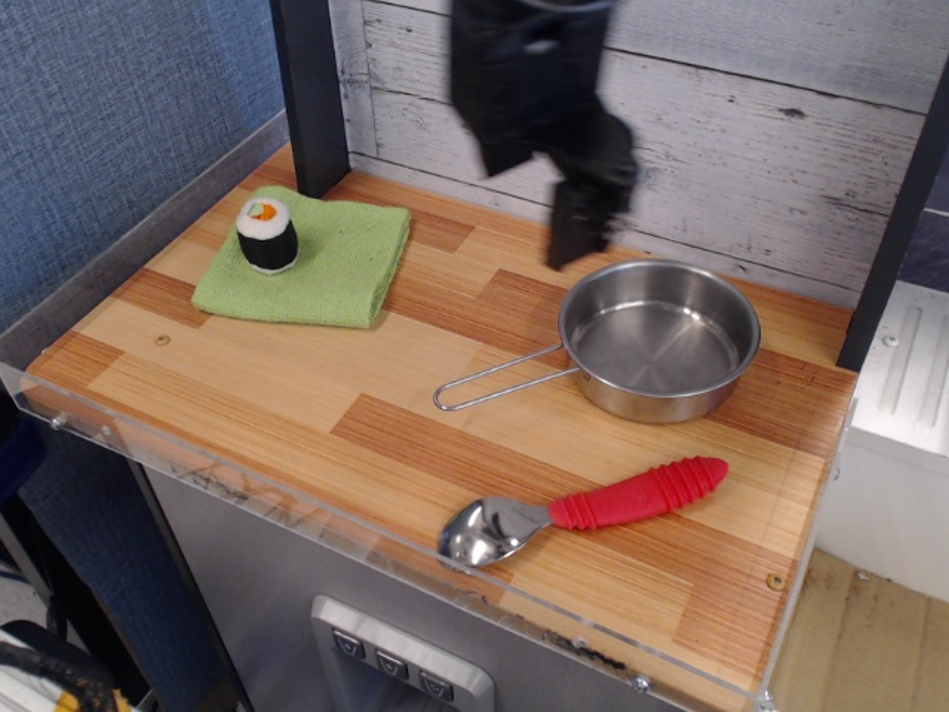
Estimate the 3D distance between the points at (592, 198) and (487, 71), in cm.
6.0
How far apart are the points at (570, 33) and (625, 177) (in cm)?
4.9
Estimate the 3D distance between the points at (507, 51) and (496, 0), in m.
0.016
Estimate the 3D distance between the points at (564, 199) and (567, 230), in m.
0.013
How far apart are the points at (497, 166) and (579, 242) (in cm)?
5.9
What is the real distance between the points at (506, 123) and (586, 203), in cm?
4.0
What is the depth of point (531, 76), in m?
0.291
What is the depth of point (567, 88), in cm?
30.4
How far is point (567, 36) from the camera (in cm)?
28.5
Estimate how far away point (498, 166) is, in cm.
38.6
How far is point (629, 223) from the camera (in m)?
0.320
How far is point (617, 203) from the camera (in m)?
0.311
